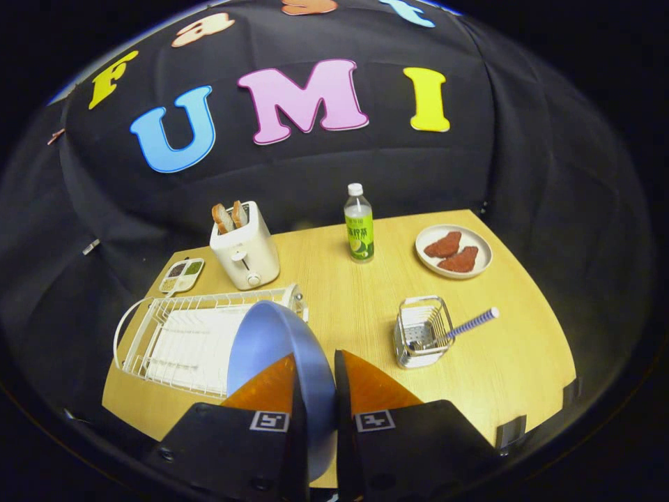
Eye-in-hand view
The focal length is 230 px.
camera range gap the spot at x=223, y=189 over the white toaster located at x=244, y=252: 188mm.
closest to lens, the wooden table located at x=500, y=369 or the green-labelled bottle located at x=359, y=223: The wooden table.
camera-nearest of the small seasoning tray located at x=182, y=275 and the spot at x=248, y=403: The spot at x=248, y=403.
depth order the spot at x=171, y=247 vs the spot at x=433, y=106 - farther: The spot at x=171, y=247.
